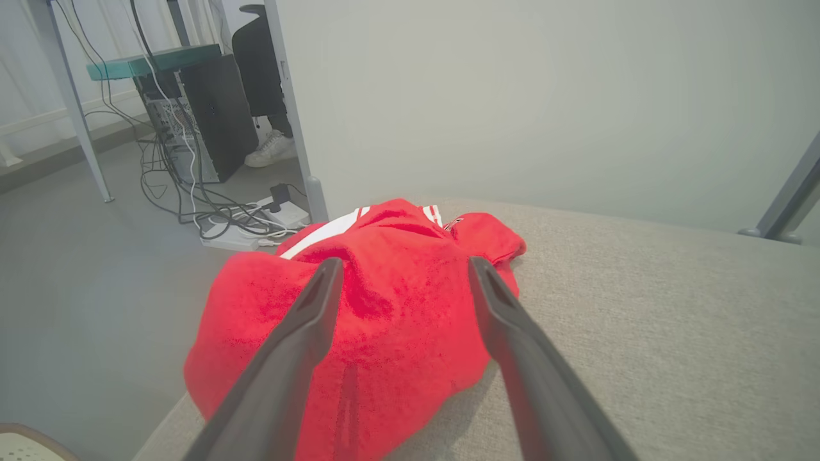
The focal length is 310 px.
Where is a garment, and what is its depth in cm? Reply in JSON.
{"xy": [408, 356], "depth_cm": 13.6}
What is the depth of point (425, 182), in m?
0.71
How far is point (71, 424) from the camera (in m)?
0.54
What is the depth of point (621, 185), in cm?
60.6
